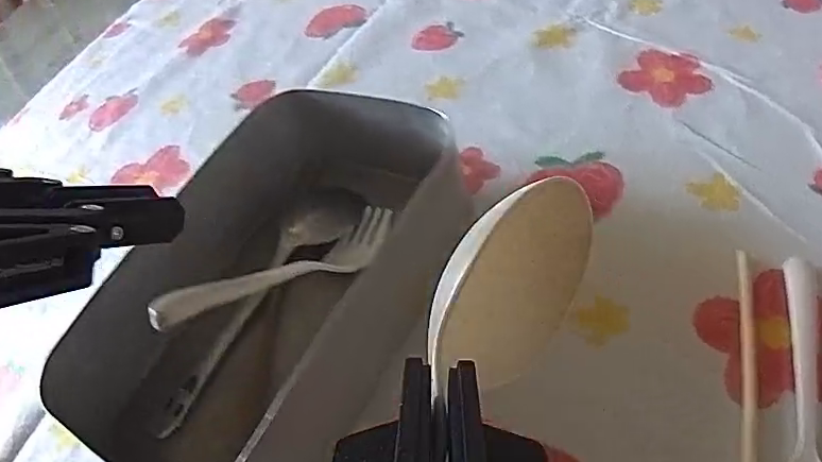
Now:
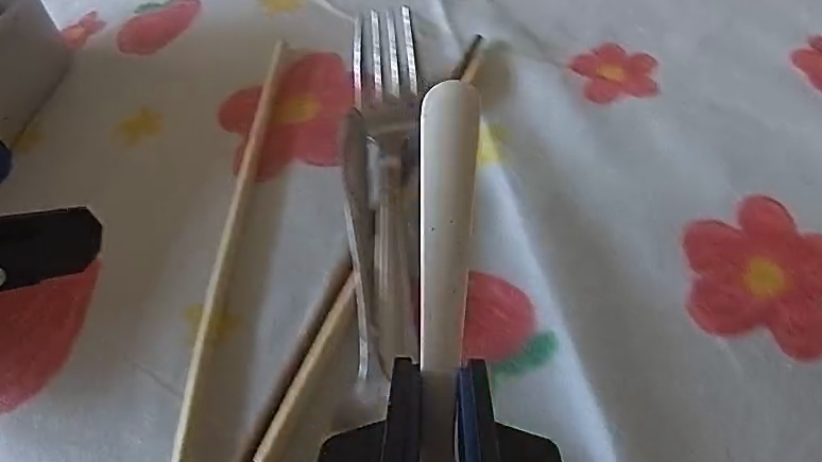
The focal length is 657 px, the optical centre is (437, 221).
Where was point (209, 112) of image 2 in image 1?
[683, 319]
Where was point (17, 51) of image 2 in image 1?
[442, 207]
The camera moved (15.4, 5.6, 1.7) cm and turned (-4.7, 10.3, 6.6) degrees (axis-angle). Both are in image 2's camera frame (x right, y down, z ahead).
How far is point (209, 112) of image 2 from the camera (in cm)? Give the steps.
Same point in image 1: (683, 319)
Lens distortion: too large to triangulate
Depth ≈ 26.2 cm
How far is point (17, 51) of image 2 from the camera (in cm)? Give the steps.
Same point in image 1: (442, 207)
Lens distortion: too large to triangulate
Depth ≈ 26.4 cm
